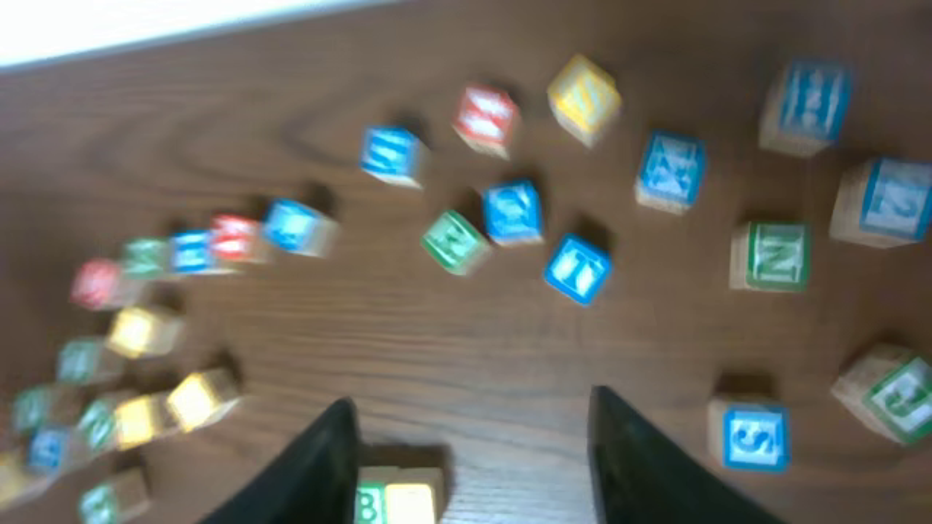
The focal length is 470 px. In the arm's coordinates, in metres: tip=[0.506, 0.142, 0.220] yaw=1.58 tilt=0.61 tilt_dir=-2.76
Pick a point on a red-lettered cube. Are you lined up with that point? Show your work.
Red-lettered cube: at (490, 117)
Where the gripper would land if it went straight down: (546, 357)
Offset right in the image ≈ -0.031 m
Offset up in the image ≈ 0.153 m
Image right, in the arm's axes = (cos(yaw), sin(yaw)) = (cos(1.58), sin(1.58)) = (-0.009, 1.000)
Image up, in the arm's axes = (-sin(yaw), cos(yaw)) = (-1.000, -0.009)
Move = offset right × image right + offset up × image up = -0.031 × (-0.009, 1.000) + 0.153 × (-1.000, -0.009) = (-0.153, -0.032) m
Goal = tip + move = (0.506, 0.142) + (-0.153, -0.032) = (0.353, 0.110) m
Length of the move = √((-0.153)² + (-0.032)²) = 0.156 m
Lined up (within 0.02 m)? 0.156 ≥ 0.02, so no
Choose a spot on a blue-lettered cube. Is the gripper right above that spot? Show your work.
Blue-lettered cube: at (577, 271)
Where the gripper would land if it went straight down: (546, 357)
Offset right in the image ≈ 0.021 m
Offset up in the image ≈ 0.053 m
Image right, in the arm's axes = (cos(yaw), sin(yaw)) = (cos(1.58), sin(1.58)) = (-0.009, 1.000)
Image up, in the arm's axes = (-sin(yaw), cos(yaw)) = (-1.000, -0.009)
Move = offset right × image right + offset up × image up = 0.021 × (-0.009, 1.000) + 0.053 × (-1.000, -0.009) = (-0.053, 0.021) m
Goal = tip + move = (0.506, 0.142) + (-0.053, 0.021) = (0.453, 0.163) m
Length of the move = √((-0.053)² + 0.021²) = 0.057 m
Lined up (within 0.02 m)? 0.057 ≥ 0.02, so no
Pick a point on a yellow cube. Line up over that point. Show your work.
Yellow cube: at (584, 95)
Where the gripper would land if it went straight down: (546, 357)
Offset right in the image ≈ 0.028 m
Offset up in the image ≈ 0.162 m
Image right, in the arm's axes = (cos(yaw), sin(yaw)) = (cos(1.58), sin(1.58)) = (-0.009, 1.000)
Image up, in the arm's axes = (-sin(yaw), cos(yaw)) = (-1.000, -0.009)
Move = offset right × image right + offset up × image up = 0.028 × (-0.009, 1.000) + 0.162 × (-1.000, -0.009) = (-0.162, 0.027) m
Goal = tip + move = (0.506, 0.142) + (-0.162, 0.027) = (0.344, 0.169) m
Length of the move = √((-0.162)² + 0.027²) = 0.164 m
Lined up before the move (within 0.02 m)? 0.164 ≥ 0.02, so no
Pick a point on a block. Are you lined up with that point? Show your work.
Block: at (810, 92)
Where the gripper would land if it went straight down: (546, 357)
Offset right in the image ≈ 0.149 m
Offset up in the image ≈ 0.150 m
Image right, in the arm's axes = (cos(yaw), sin(yaw)) = (cos(1.58), sin(1.58)) = (-0.009, 1.000)
Image up, in the arm's axes = (-sin(yaw), cos(yaw)) = (-1.000, -0.009)
Move = offset right × image right + offset up × image up = 0.149 × (-0.009, 1.000) + 0.150 × (-1.000, -0.009) = (-0.151, 0.148) m
Goal = tip + move = (0.506, 0.142) + (-0.151, 0.148) = (0.355, 0.290) m
Length of the move = √((-0.151)² + 0.148²) = 0.211 m
Lined up (within 0.02 m)? 0.211 ≥ 0.02, so no
